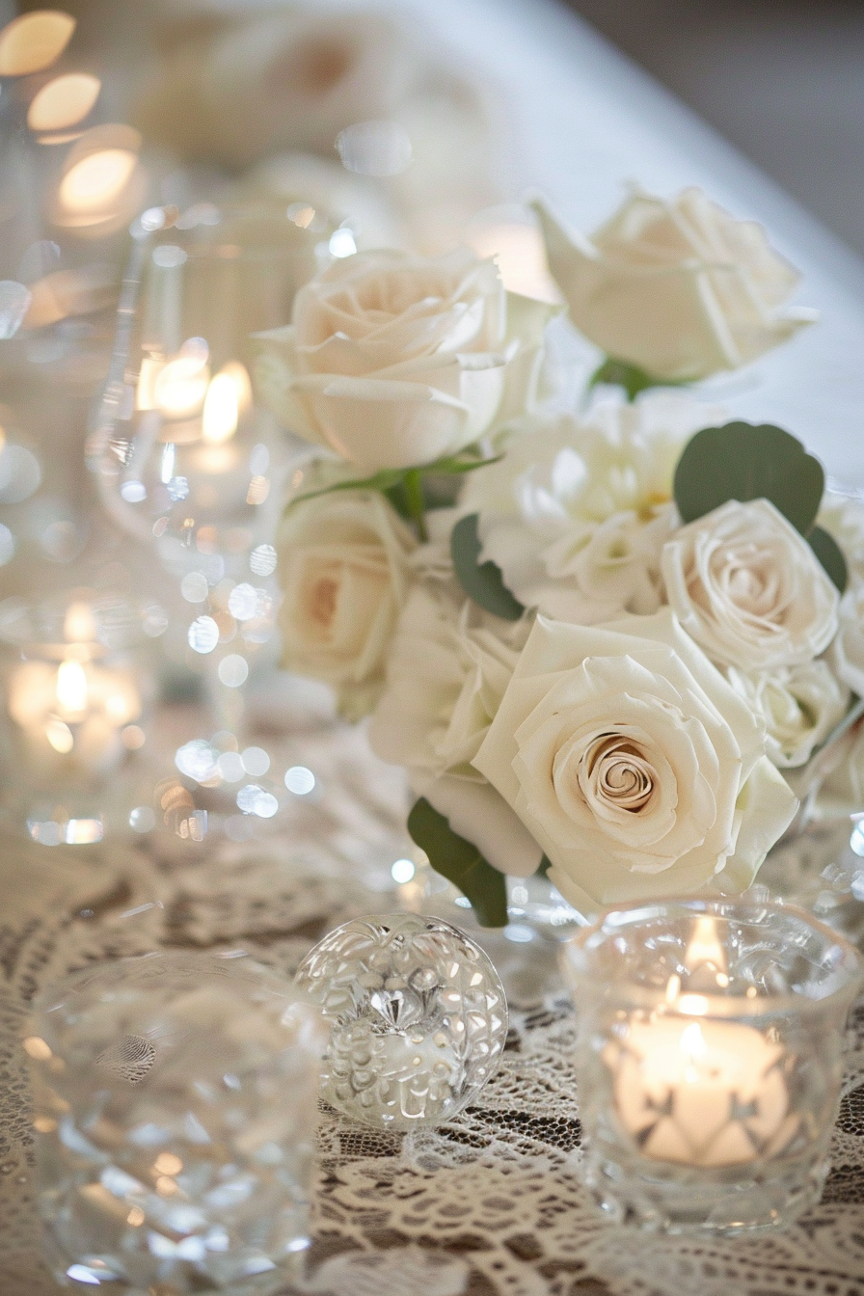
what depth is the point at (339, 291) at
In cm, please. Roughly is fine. Roughly 53 cm.
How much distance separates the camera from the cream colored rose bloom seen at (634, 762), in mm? Roughly 471 mm.
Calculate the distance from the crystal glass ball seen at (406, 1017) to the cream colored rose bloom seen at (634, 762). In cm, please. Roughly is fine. About 9 cm, straight-line.
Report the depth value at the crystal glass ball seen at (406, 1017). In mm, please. Approximately 477 mm.
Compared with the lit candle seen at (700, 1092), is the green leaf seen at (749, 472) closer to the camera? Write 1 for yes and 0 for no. 0
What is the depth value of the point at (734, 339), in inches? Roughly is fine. 24 in or so.
